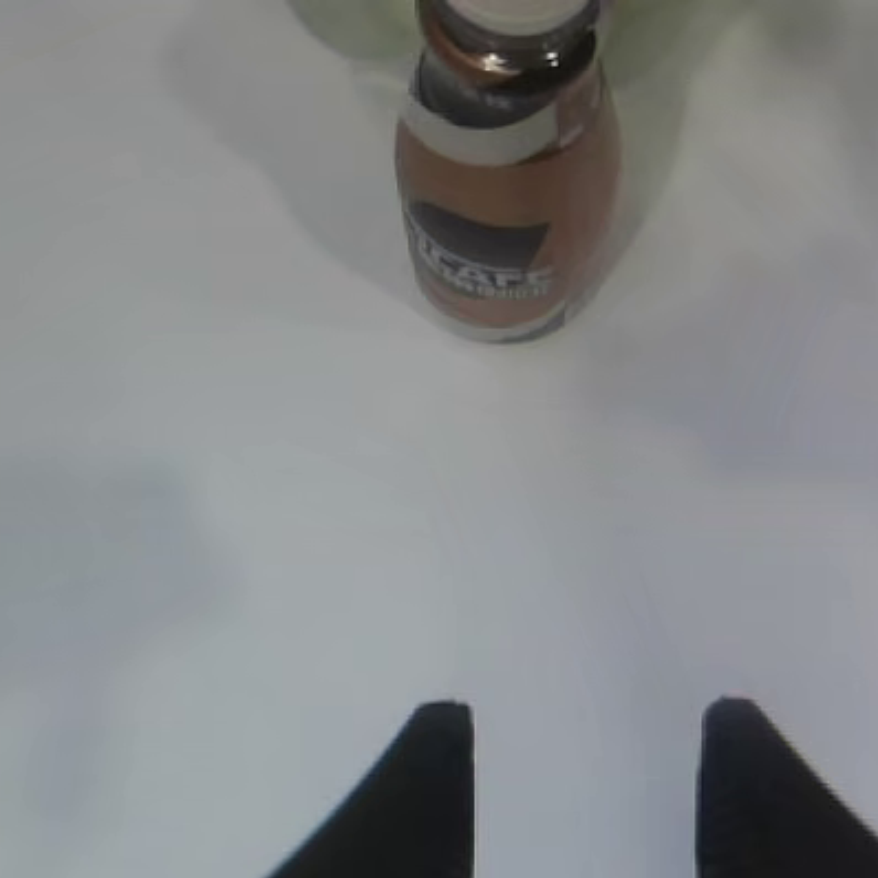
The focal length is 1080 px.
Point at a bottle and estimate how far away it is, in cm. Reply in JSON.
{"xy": [508, 131], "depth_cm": 23.0}
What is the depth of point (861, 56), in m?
0.37
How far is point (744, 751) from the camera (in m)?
0.10
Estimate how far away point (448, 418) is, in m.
0.34
